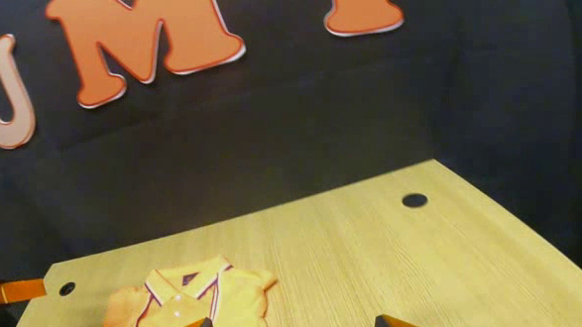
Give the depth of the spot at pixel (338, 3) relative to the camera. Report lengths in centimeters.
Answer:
Around 52 cm.
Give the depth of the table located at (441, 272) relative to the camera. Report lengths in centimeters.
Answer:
Around 42 cm.
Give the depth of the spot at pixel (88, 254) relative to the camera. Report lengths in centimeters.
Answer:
Around 72 cm.
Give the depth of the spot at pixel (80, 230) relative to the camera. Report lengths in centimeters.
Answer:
Around 69 cm.
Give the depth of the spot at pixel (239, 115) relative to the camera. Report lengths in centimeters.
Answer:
Around 62 cm.
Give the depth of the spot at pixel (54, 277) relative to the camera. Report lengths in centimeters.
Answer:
Around 65 cm.
